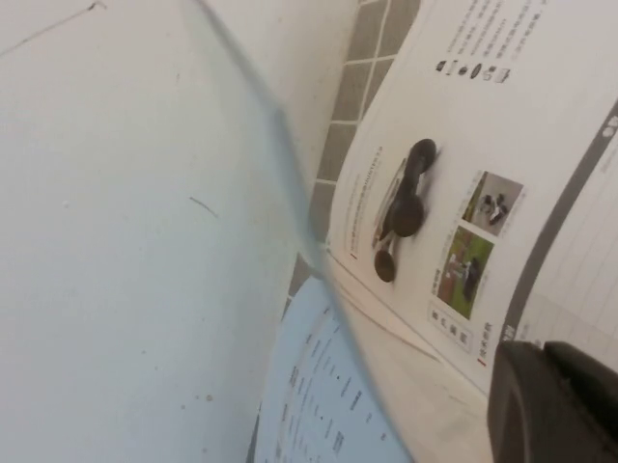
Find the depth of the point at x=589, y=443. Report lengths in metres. 0.076 m.
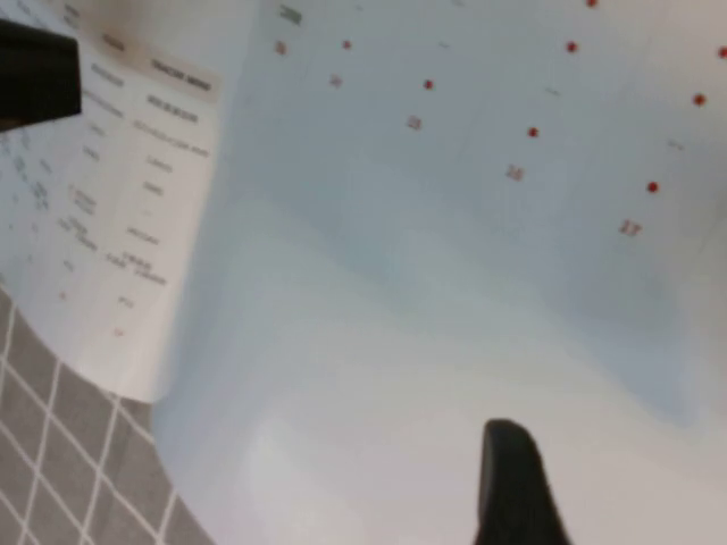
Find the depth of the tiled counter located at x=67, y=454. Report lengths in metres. 0.352 m.
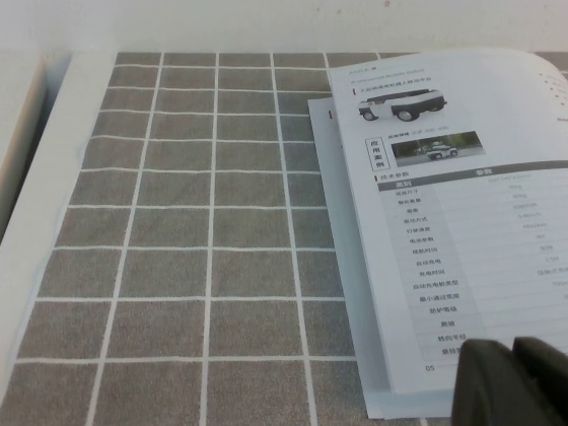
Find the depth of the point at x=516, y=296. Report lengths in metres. 0.321 m.
